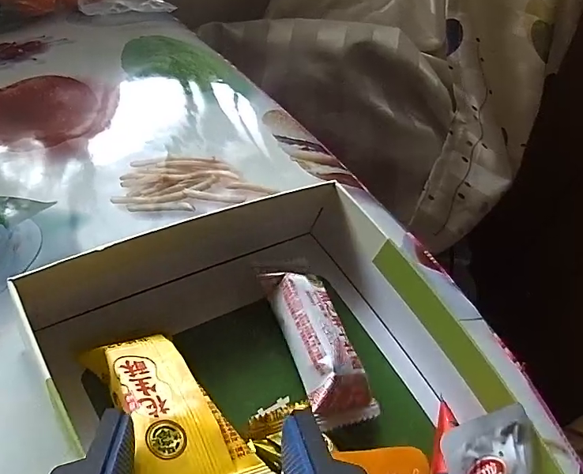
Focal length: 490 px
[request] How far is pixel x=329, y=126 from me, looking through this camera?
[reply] About 0.543 m.
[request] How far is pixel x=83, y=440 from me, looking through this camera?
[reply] About 0.139 m.
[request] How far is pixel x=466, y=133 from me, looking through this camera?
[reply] About 0.555 m.
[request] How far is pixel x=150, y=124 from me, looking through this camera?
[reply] About 0.271 m.
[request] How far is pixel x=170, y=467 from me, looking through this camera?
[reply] About 0.117 m.
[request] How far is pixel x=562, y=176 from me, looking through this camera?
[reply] About 0.749 m.
